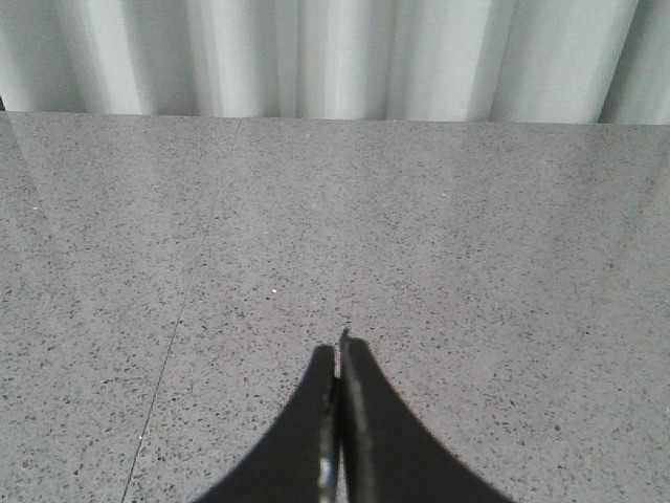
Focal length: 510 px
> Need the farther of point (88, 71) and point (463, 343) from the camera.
point (88, 71)
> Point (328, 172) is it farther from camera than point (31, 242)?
yes
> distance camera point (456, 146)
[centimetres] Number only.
58.1
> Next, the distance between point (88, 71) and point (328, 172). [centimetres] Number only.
32.0
